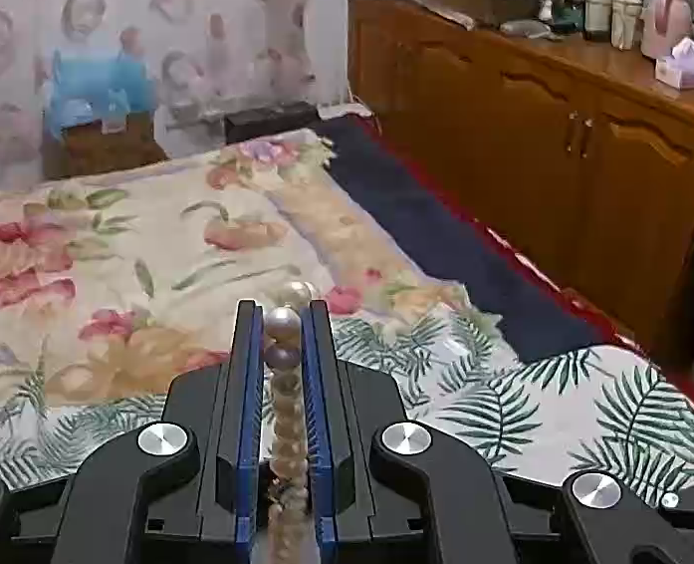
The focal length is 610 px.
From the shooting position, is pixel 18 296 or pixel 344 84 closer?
pixel 18 296

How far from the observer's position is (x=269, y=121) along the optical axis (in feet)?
7.031

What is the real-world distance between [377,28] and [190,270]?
55.06 inches

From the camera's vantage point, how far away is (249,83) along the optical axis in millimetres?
2110

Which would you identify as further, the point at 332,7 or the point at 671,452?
the point at 332,7

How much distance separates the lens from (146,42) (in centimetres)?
187.5

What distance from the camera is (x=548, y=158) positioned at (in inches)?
62.87

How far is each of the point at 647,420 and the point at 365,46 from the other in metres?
2.000

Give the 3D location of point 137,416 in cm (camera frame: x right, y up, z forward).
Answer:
(-26.9, -18.5, 76.7)

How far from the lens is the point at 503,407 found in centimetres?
46.1

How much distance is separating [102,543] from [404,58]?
2113 mm

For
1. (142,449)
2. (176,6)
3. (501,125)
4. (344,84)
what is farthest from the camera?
(344,84)

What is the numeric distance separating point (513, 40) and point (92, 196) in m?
1.187

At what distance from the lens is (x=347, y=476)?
0.285ft

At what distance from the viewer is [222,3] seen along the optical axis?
6.285 feet

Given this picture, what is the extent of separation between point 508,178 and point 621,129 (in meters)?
0.452

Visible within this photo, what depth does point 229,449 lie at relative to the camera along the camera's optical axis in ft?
0.285

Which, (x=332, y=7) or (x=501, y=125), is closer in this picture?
(x=501, y=125)

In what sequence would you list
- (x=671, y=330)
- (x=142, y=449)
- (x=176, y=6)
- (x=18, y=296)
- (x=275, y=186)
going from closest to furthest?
1. (x=142, y=449)
2. (x=18, y=296)
3. (x=275, y=186)
4. (x=671, y=330)
5. (x=176, y=6)

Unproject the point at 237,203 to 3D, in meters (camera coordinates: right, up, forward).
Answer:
(-0.231, 0.163, 1.273)

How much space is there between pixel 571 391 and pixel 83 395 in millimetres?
629

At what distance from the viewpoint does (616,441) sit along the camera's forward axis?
43.4 cm

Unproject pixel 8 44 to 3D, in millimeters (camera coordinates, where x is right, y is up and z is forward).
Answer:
(-1085, 730, 1637)
